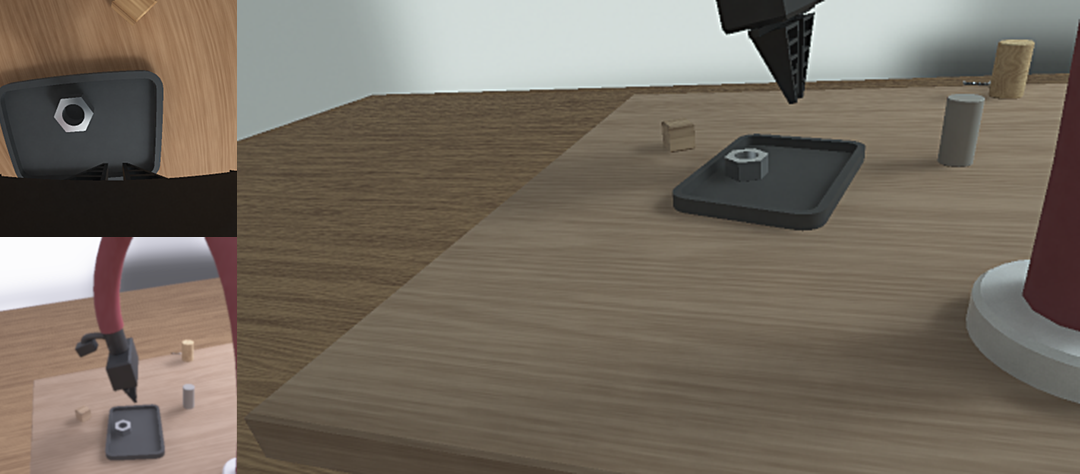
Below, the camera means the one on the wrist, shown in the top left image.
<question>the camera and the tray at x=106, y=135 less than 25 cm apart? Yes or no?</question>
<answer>yes</answer>
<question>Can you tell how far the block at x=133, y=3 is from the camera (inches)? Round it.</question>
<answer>approx. 5 in</answer>
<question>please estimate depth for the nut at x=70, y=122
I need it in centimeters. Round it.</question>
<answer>approx. 18 cm</answer>
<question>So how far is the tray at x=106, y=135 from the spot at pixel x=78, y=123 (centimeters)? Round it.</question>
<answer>approx. 3 cm</answer>
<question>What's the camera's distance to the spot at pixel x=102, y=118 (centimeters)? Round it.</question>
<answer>approx. 19 cm</answer>
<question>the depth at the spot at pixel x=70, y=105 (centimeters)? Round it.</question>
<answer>approx. 18 cm</answer>
